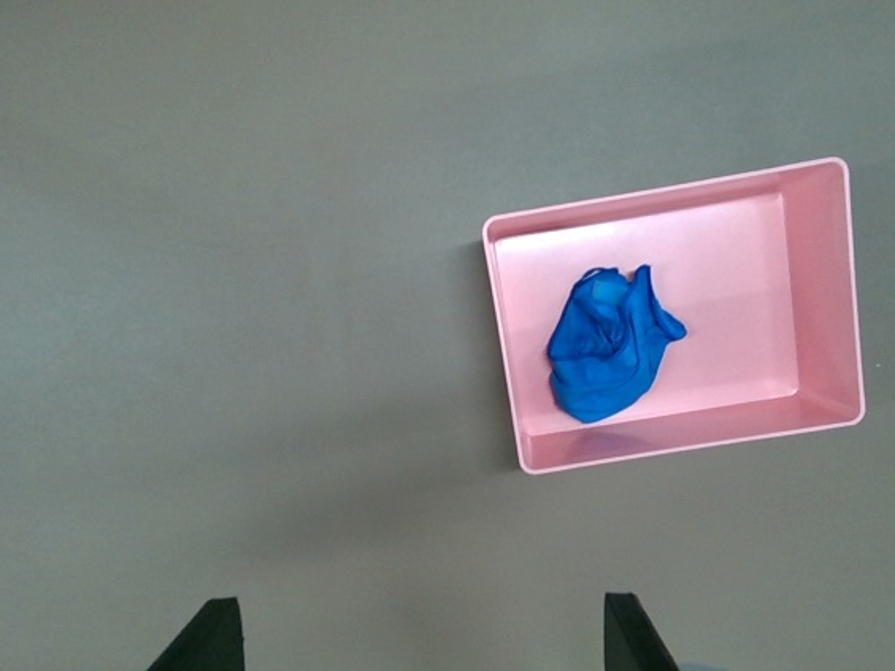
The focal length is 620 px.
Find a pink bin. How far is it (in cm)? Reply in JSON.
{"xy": [748, 253], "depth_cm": 63.3}
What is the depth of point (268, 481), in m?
0.699
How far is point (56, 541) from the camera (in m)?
0.724
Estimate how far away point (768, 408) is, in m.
0.635
